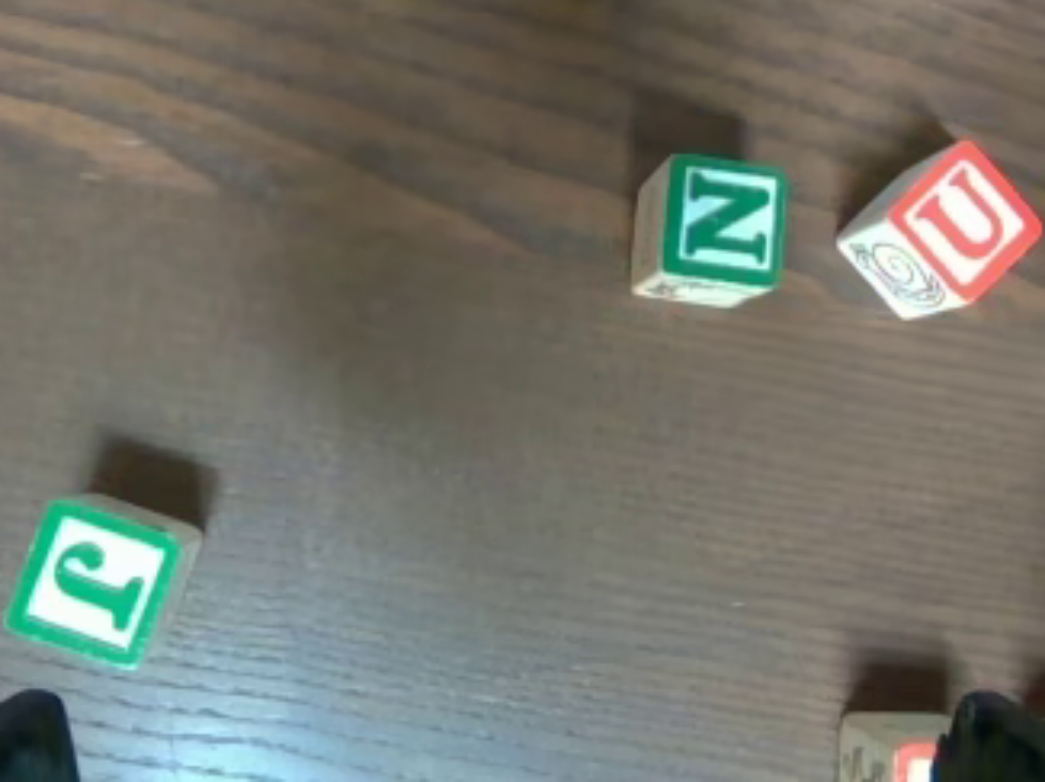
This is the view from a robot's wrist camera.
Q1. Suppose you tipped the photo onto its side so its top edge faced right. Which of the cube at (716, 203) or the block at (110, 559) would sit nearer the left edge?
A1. the block

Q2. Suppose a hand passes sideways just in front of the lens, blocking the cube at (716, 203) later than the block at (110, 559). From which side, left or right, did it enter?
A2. left

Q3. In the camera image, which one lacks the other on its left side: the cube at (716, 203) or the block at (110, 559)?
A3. the block

